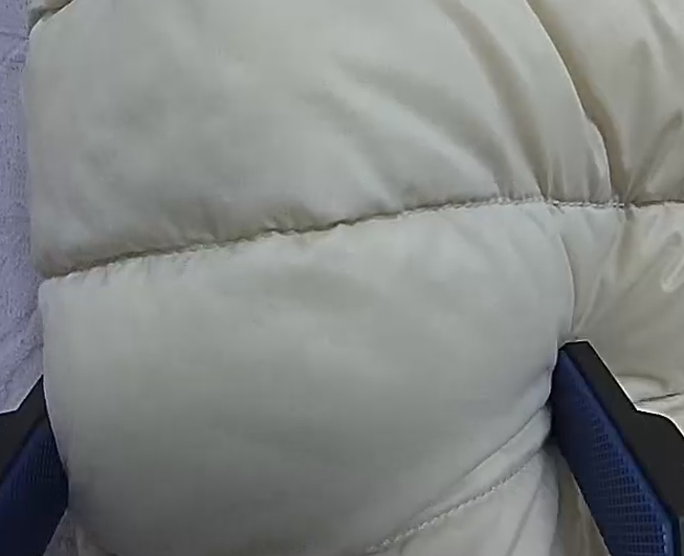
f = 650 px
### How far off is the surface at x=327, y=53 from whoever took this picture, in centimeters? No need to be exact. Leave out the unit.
8

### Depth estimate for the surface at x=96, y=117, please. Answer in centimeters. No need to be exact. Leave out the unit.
8

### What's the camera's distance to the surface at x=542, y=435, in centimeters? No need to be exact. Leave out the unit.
11

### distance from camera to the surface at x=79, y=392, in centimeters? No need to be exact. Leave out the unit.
8

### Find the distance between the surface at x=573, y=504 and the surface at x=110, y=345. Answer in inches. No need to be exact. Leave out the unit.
3

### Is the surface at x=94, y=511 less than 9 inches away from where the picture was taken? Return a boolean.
True

